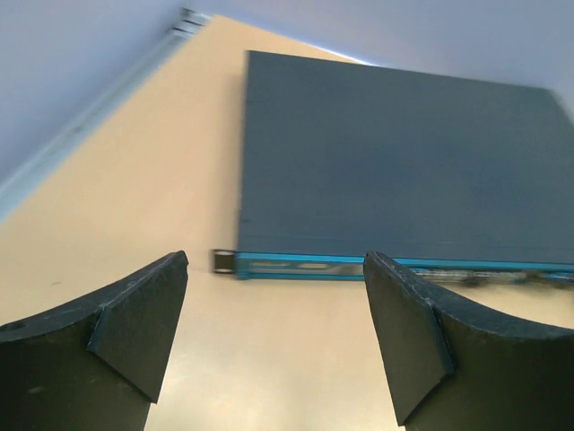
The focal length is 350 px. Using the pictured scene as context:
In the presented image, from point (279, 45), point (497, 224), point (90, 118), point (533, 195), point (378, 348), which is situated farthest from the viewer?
point (279, 45)

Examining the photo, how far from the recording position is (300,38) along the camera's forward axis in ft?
1.793

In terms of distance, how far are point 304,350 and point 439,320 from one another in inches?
8.50

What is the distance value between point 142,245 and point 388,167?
247 mm

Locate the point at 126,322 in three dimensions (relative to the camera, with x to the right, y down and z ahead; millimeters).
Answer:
(-45, 28, 96)

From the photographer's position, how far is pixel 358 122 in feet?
1.267

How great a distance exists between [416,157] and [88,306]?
34.9 cm

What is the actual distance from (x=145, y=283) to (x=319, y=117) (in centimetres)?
31.1

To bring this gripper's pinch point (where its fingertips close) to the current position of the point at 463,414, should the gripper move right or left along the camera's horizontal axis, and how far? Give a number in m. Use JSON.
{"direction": "right", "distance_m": 0.042}

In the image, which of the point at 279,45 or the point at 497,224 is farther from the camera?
the point at 279,45

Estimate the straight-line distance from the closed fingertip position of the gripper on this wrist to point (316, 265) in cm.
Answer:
14.1

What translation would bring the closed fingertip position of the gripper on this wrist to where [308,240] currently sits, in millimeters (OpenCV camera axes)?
(21, 0, 138)

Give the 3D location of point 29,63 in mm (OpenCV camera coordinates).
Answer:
(-260, -157, 347)

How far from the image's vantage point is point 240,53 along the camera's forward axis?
50.5 centimetres

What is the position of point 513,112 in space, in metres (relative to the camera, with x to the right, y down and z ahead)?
(0.290, -0.139, 0.450)

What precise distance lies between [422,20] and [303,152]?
298 millimetres

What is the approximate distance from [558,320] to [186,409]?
1.122ft

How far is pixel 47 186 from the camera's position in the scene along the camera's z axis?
0.329 meters

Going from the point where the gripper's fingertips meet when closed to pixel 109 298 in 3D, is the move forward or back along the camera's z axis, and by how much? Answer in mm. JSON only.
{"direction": "back", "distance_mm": 56}

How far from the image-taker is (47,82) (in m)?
0.373

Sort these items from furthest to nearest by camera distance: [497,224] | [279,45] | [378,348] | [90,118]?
[279,45]
[90,118]
[497,224]
[378,348]

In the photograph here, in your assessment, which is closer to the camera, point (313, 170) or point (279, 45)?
point (313, 170)

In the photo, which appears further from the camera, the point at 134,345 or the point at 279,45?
the point at 279,45

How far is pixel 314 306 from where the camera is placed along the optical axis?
301mm

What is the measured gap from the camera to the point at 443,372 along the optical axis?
77 mm

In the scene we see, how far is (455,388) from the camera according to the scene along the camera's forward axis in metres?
0.072

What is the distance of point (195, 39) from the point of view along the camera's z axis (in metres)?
0.508
